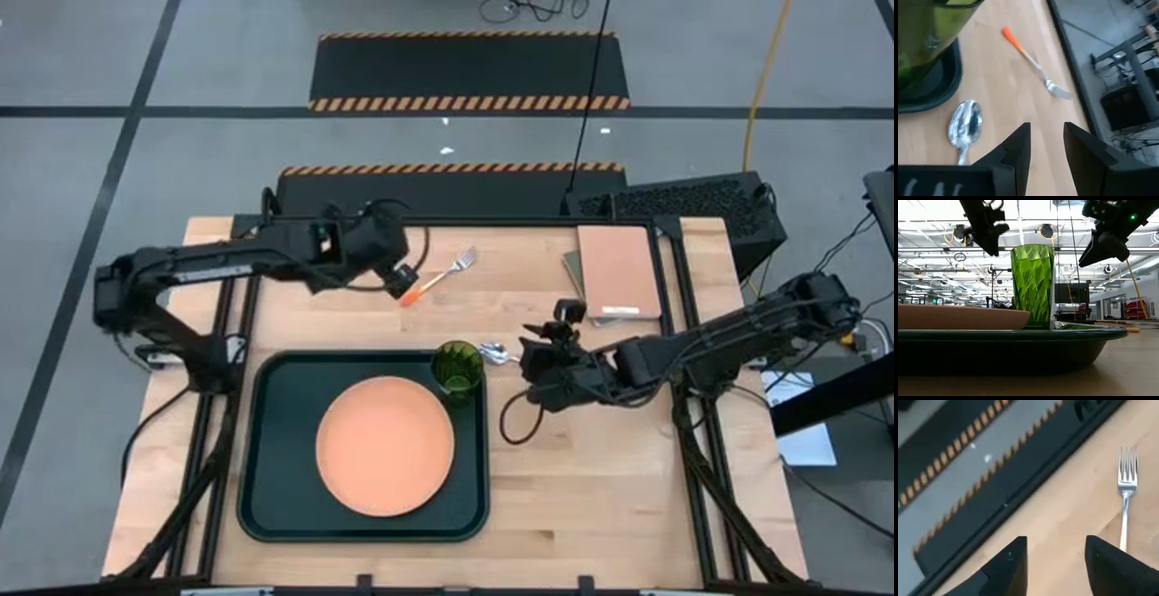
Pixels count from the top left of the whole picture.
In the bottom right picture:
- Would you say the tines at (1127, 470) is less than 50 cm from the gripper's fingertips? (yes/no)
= yes
